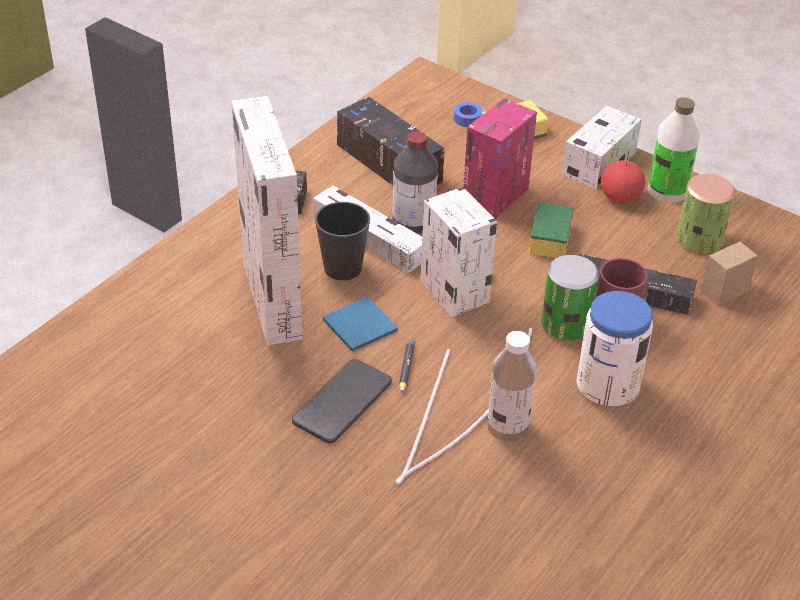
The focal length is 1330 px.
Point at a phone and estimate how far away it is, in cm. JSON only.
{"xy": [341, 400], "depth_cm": 184.7}
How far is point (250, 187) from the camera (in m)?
1.816
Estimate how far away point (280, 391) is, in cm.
186.8
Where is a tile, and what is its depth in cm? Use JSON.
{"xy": [360, 324], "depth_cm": 196.3}
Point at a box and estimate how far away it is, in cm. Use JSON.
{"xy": [378, 137], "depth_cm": 220.1}
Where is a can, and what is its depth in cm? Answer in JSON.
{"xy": [705, 213], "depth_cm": 205.3}
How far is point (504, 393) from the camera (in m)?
1.750
